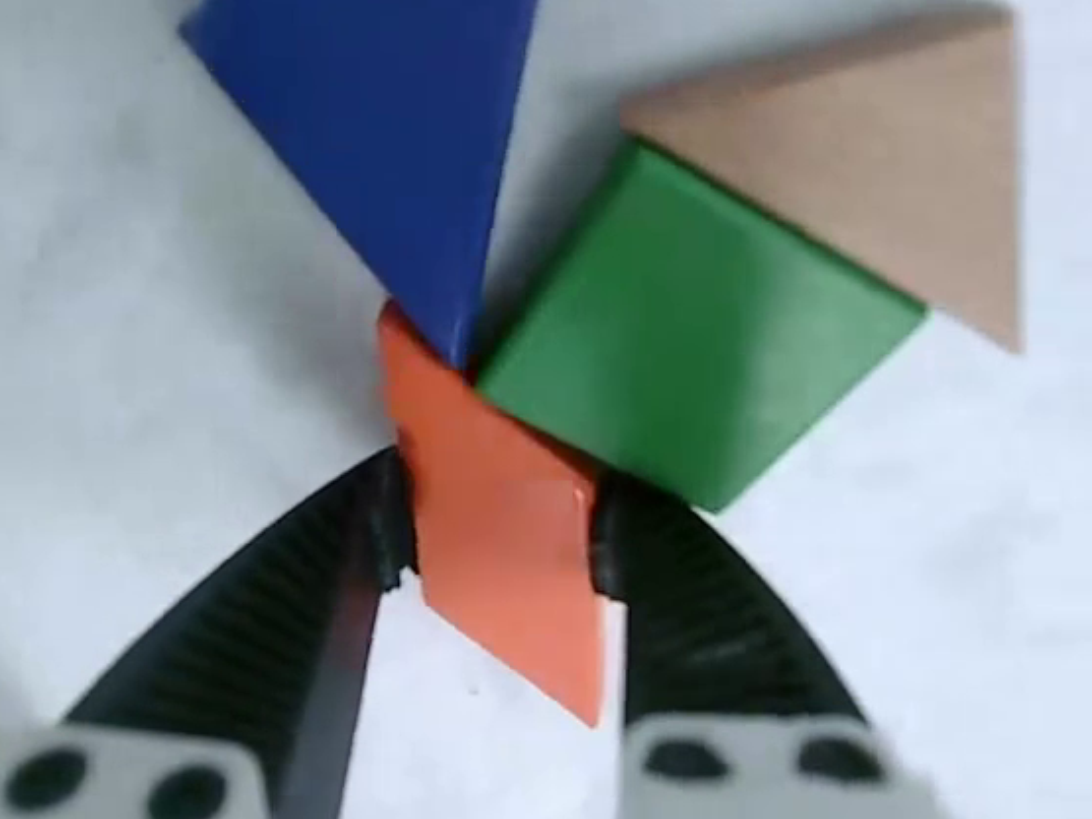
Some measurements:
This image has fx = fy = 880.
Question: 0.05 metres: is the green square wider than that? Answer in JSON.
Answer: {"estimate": false}

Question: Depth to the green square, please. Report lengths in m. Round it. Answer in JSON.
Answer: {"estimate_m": 0.10}

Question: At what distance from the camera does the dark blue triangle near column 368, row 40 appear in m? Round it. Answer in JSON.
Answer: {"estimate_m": 0.09}

